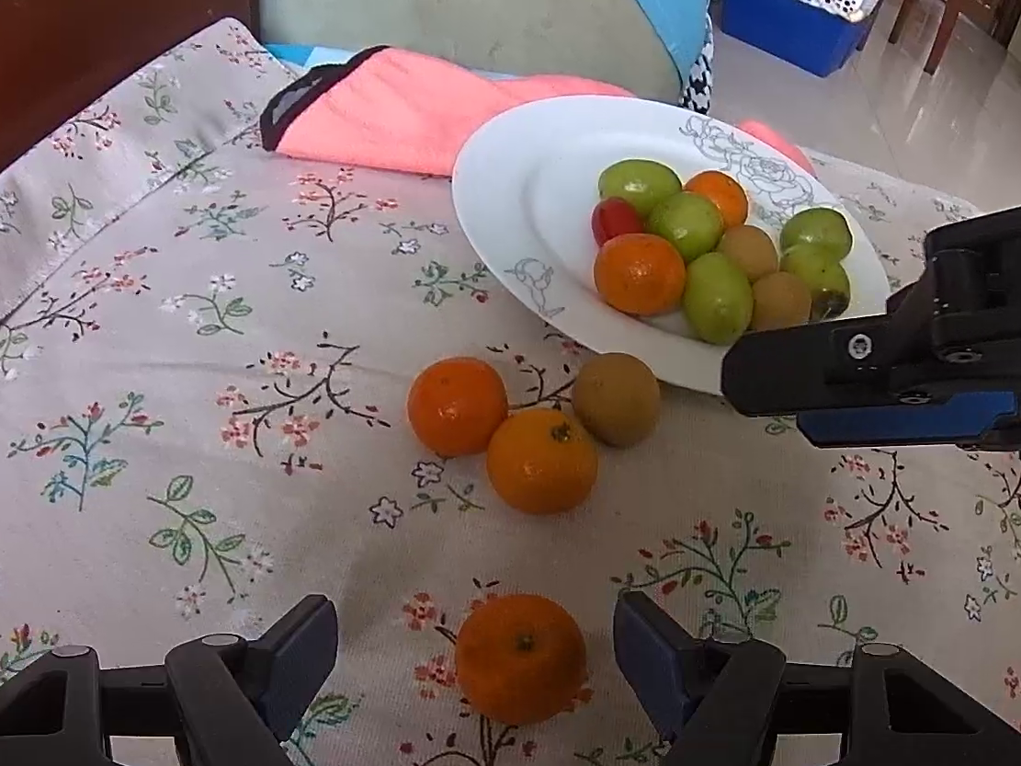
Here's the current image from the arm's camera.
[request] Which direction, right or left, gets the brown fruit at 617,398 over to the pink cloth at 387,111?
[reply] left
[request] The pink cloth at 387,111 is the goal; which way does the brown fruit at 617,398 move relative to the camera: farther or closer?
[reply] farther
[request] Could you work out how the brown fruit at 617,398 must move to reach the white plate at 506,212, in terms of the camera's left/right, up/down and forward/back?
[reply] left by 31 mm, up by 79 mm and forward by 60 mm
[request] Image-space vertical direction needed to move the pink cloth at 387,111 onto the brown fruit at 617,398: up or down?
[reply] down
